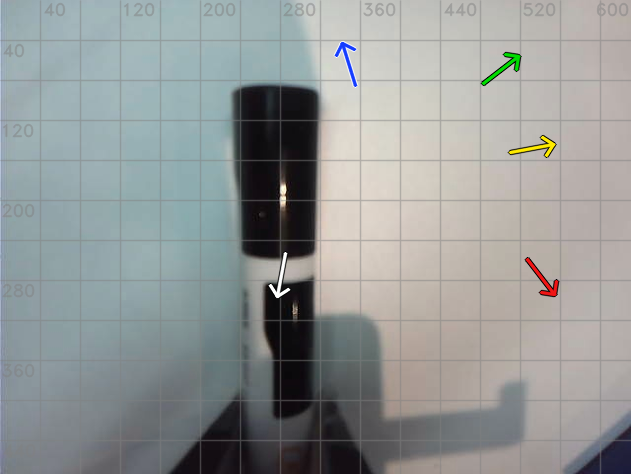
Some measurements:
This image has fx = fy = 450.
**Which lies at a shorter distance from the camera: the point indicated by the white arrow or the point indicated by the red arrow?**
the point indicated by the white arrow

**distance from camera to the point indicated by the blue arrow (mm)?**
85 mm

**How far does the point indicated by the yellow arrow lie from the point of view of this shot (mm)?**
96 mm

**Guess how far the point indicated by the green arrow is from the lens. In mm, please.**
90 mm

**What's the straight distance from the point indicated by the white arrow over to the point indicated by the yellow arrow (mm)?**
66 mm

